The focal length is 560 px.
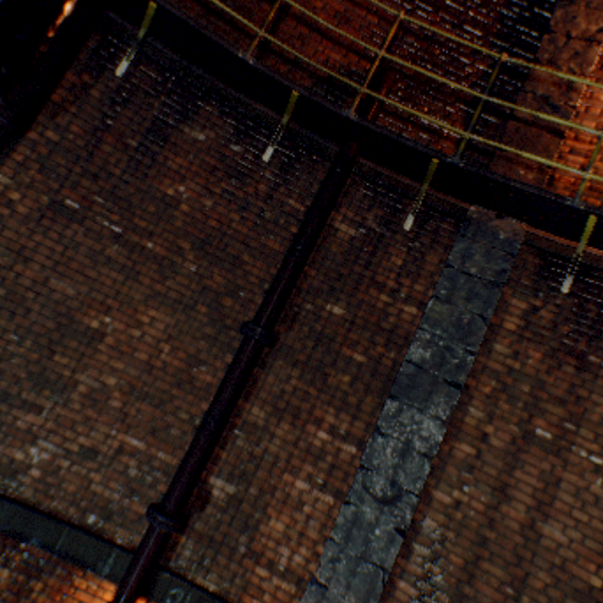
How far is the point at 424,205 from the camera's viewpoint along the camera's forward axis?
6567 millimetres

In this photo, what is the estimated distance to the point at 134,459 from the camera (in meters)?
6.30

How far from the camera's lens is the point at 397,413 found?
6.09m

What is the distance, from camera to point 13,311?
5.99 meters

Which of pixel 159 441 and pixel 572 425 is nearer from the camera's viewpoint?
pixel 572 425

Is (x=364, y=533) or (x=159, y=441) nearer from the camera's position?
(x=364, y=533)

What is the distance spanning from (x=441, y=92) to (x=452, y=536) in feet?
16.3

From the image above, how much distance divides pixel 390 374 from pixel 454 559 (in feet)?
6.14

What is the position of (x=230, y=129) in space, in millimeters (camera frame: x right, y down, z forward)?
(-834, -2055, 6501)

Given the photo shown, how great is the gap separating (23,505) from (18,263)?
2409mm

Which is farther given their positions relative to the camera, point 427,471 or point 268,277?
point 268,277

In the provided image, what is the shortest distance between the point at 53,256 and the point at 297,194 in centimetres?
273

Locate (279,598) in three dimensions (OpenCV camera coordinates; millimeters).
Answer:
(-202, 2957, 6166)

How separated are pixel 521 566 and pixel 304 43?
612 cm

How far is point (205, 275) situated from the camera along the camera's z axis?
6457 millimetres

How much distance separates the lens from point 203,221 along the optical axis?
645cm

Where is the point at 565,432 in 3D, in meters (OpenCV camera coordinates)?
(2.67, 1.29, 5.79)

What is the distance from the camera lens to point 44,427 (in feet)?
20.2

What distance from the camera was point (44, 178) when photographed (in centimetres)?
595

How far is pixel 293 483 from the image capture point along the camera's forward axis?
631 cm

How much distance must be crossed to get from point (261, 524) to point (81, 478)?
1.93 m
